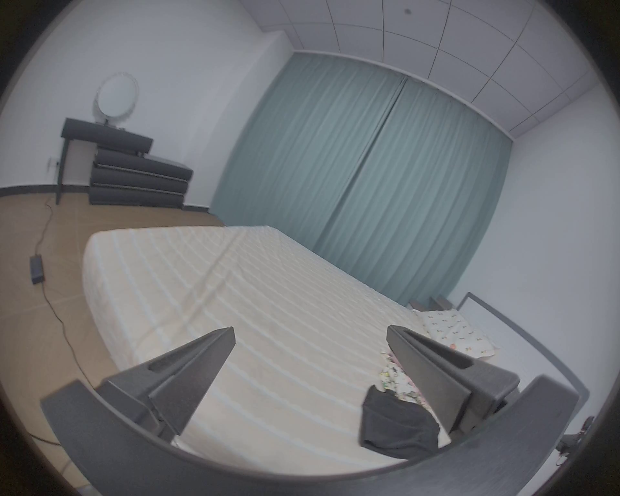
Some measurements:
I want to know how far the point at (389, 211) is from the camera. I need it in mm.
Approximately 1626 millimetres.
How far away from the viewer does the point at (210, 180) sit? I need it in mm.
Approximately 2064 millimetres.
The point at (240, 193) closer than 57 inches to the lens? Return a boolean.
False
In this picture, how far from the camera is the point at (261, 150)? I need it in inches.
Approximately 76.8 inches.
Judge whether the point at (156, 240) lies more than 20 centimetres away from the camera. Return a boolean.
True
